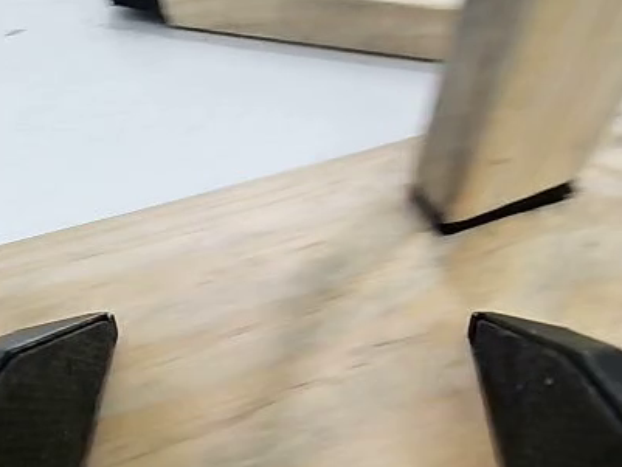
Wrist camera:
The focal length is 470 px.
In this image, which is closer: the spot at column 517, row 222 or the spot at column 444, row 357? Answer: The spot at column 444, row 357.
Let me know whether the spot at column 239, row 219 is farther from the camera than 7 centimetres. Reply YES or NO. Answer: YES.
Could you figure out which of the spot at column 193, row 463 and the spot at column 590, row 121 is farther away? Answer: The spot at column 590, row 121.
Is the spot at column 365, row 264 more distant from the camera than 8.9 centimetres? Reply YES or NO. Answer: YES.
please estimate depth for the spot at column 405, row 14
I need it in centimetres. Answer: Roughly 18.2 centimetres.
